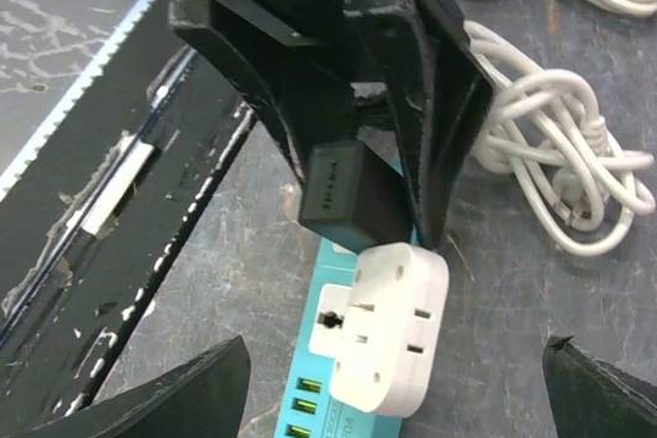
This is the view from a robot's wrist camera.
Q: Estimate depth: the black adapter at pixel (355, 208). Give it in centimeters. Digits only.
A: 20
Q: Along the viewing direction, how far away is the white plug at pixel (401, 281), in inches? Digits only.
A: 8
